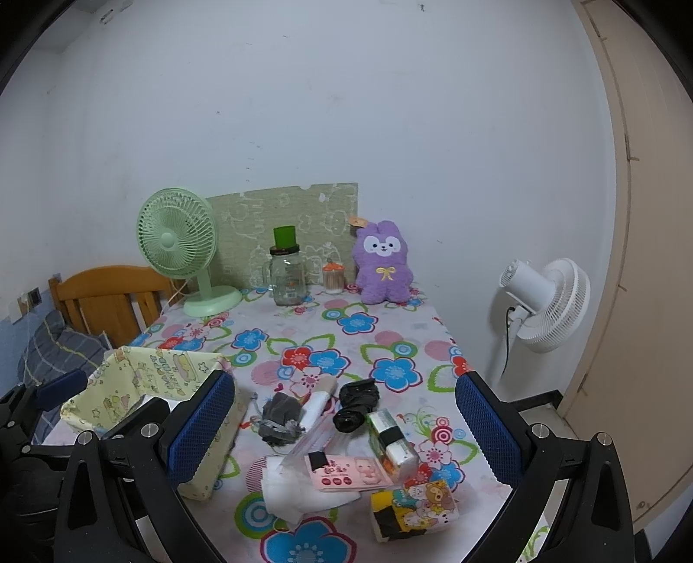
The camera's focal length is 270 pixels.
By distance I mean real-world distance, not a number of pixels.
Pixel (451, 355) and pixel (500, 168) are 593mm apart.
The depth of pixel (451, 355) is 424mm.
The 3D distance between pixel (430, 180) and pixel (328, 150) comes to 285mm.
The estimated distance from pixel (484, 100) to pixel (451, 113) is 135mm.
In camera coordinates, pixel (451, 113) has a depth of 571mm.
